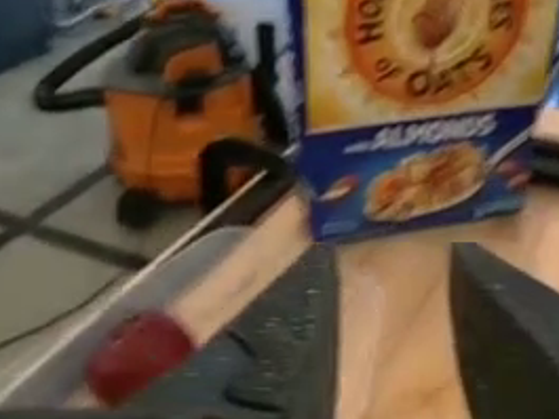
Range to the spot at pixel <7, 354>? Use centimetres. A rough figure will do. 170 cm
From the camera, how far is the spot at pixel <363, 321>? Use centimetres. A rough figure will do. 51 cm
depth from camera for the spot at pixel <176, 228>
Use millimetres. 2114 mm
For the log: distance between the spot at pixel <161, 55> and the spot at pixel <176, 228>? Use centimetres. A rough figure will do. 52 cm
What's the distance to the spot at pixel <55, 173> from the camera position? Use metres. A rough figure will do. 2.45 m
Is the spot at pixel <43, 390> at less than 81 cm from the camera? Yes
